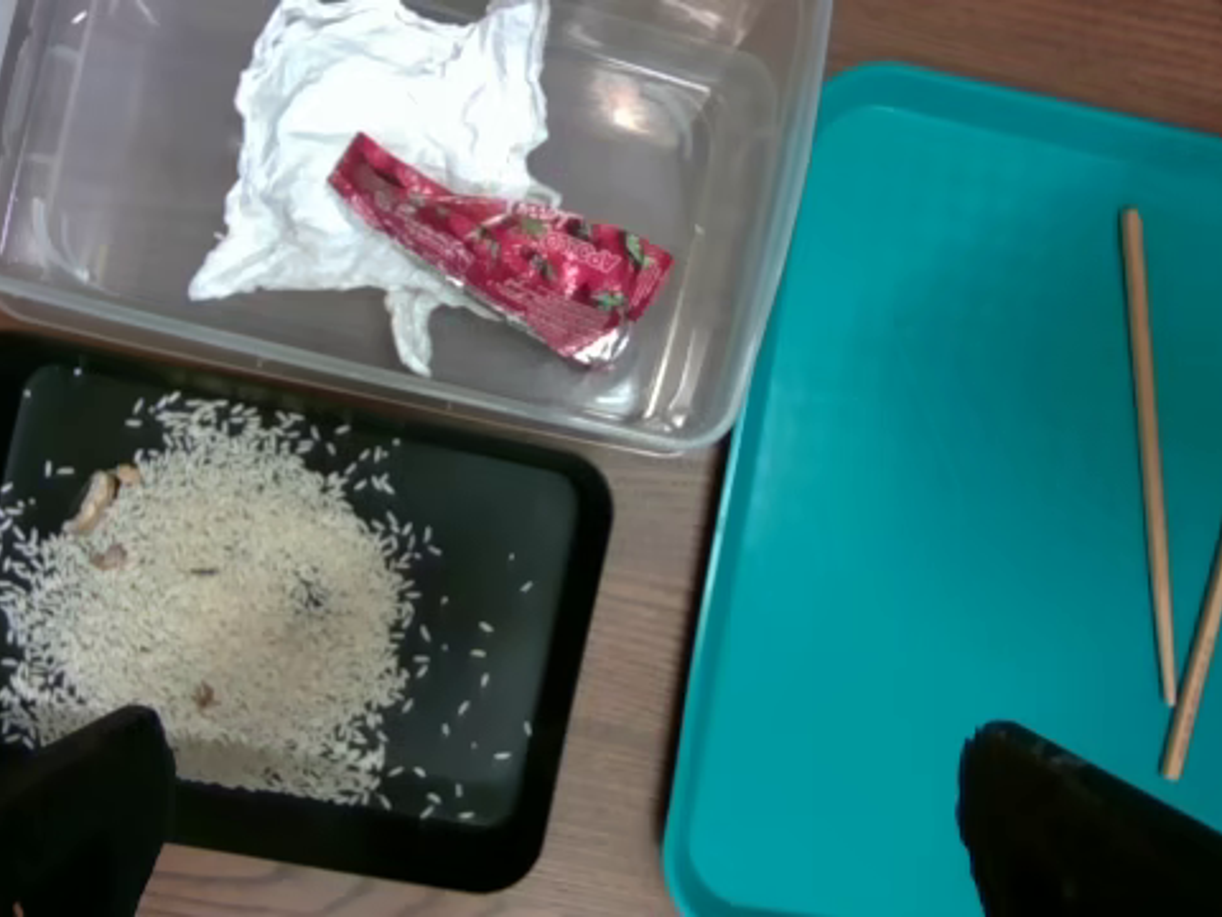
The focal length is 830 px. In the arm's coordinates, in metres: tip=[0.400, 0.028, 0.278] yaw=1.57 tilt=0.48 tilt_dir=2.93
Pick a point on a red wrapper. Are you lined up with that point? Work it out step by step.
Red wrapper: at (571, 276)
Where the gripper would land: (502, 543)
Error right in the image: about 0.026 m
Error up in the image: about 0.112 m
Image right, in the arm's axes = (cos(yaw), sin(yaw)) = (cos(1.57), sin(1.57)) = (0.001, 1.000)
Image up, in the arm's axes = (-sin(yaw), cos(yaw)) = (-1.000, 0.001)
Move = error right * image right + error up * image up = 0.026 * (0.001, 1.000) + 0.112 * (-1.000, 0.001) = (-0.112, 0.026) m
Target = tip + move = (0.400, 0.028) + (-0.112, 0.026) = (0.288, 0.054) m
Length of the move = sqrt((-0.112)^2 + 0.026^2) = 0.115 m
Lined up (within 0.02 m)? 0.115 >= 0.02, so no
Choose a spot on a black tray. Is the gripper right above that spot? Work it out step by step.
Black tray: at (512, 500)
Where the gripper would land: (502, 543)
Error right in the image: about 0.005 m
Error up in the image: about 0.019 m
Image right, in the arm's axes = (cos(yaw), sin(yaw)) = (cos(1.57), sin(1.57)) = (0.001, 1.000)
Image up, in the arm's axes = (-sin(yaw), cos(yaw)) = (-1.000, 0.001)
Move = error right * image right + error up * image up = 0.005 * (0.001, 1.000) + 0.019 * (-1.000, 0.001) = (-0.019, 0.005) m
Target = tip + move = (0.400, 0.028) + (-0.019, 0.005) = (0.381, 0.033) m
Length of the move = sqrt((-0.019)^2 + 0.005^2) = 0.01965 m
Lined up (within 0.02 m)? 0.01965 < 0.02, so yes
